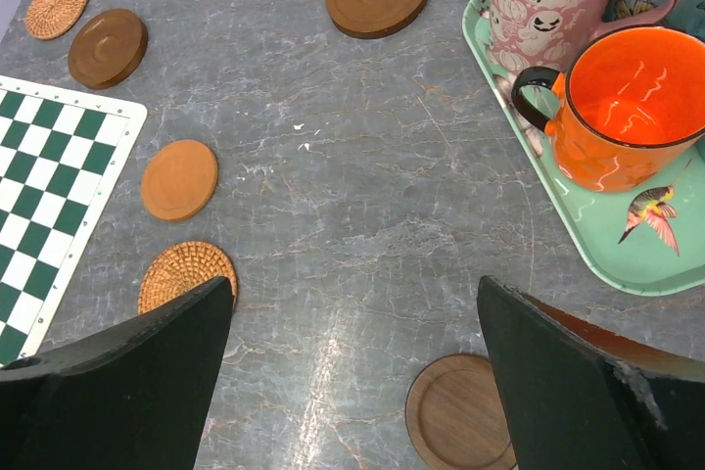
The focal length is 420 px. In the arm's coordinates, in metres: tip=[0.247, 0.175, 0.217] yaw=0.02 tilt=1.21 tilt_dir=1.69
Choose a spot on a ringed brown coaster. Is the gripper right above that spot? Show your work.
Ringed brown coaster: at (179, 178)
Where the gripper would land: (425, 333)
Gap right in the image ≈ -0.244 m
Gap up in the image ≈ 0.163 m
Image right, in the arm's axes = (cos(yaw), sin(yaw)) = (cos(0.02), sin(0.02)) = (1.000, 0.020)
Image up, in the arm's axes = (-sin(yaw), cos(yaw)) = (-0.020, 1.000)
Move = gap right * image right + gap up * image up = -0.244 * (1.000, 0.020) + 0.163 * (-0.020, 1.000) = (-0.247, 0.158) m
Goal = tip + move = (0.247, 0.175) + (-0.247, 0.158) = (0.000, 0.333) m
Distance to move = sqrt((-0.247)^2 + 0.158^2) = 0.293 m
Lined up (within 0.02 m)? 0.293 >= 0.02, so no
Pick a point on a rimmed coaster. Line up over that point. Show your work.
Rimmed coaster: at (191, 261)
Where the gripper would land: (425, 333)
Gap right in the image ≈ -0.221 m
Gap up in the image ≈ 0.072 m
Image right, in the arm's axes = (cos(yaw), sin(yaw)) = (cos(0.02), sin(0.02)) = (1.000, 0.020)
Image up, in the arm's axes = (-sin(yaw), cos(yaw)) = (-0.020, 1.000)
Move = gap right * image right + gap up * image up = -0.221 * (1.000, 0.020) + 0.072 * (-0.020, 1.000) = (-0.222, 0.068) m
Goal = tip + move = (0.247, 0.175) + (-0.222, 0.068) = (0.025, 0.243) m
Distance to move = sqrt((-0.222)^2 + 0.068^2) = 0.232 m
Lined up before moving (within 0.02 m)? 0.232 >= 0.02, so no
